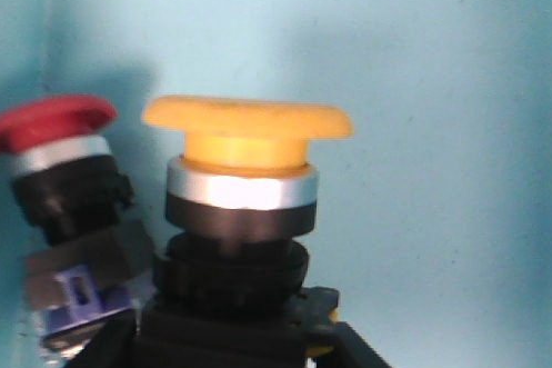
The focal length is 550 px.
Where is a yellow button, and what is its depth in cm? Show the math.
Location: (241, 135)
Endpoints: (244, 169), (248, 101)
Span in the image = √((248 - 244)² + (169 - 101)²) = 68 px
Real span ≈ 1.2 cm
Distance from the camera = focal length × real span / span in the image = 550 × 1.2 / 68 = 9.7 cm
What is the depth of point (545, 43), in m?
0.180
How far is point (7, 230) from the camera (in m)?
0.178
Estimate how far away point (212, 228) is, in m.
0.098
